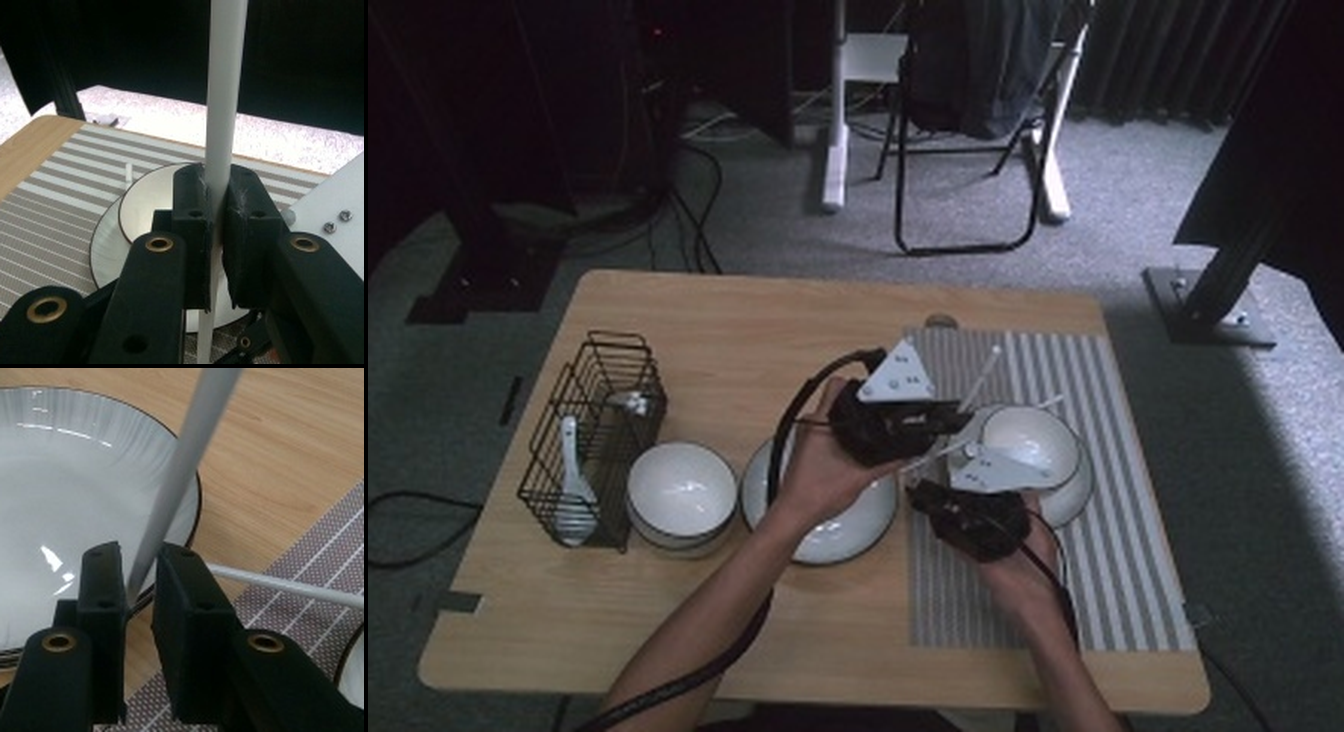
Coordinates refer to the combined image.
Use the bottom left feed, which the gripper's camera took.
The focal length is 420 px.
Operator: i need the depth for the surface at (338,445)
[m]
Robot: Maybe 0.298 meters.
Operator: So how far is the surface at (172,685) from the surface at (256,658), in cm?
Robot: Looks like 2.1 centimeters.
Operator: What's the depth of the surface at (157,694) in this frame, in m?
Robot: Roughly 0.164 meters from the viewpoint.
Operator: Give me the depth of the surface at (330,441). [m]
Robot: Roughly 0.301 meters.
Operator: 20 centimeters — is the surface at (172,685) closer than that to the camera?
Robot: yep
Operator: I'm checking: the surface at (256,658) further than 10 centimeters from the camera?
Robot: nope
